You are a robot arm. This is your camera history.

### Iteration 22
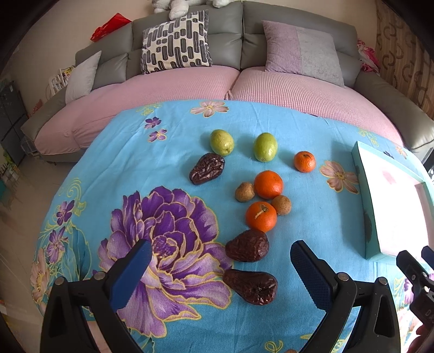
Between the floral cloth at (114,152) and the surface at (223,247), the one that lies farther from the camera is the floral cloth at (114,152).
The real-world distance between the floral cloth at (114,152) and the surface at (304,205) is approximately 34.8 cm.

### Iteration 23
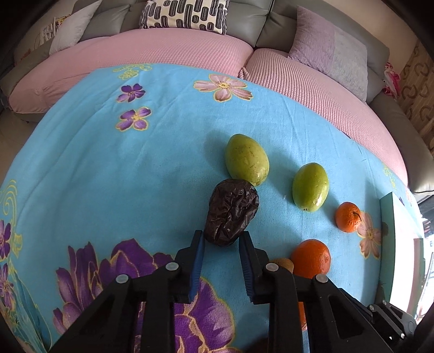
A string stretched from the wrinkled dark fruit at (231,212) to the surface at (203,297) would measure 6.6 cm.
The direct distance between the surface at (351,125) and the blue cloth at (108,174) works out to 48.5 cm.
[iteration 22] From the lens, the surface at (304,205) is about 20.3 cm away.
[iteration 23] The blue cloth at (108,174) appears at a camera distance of 12.7 cm.
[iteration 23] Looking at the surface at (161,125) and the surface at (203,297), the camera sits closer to the surface at (203,297).
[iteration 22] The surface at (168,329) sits 12.1 cm from the camera.
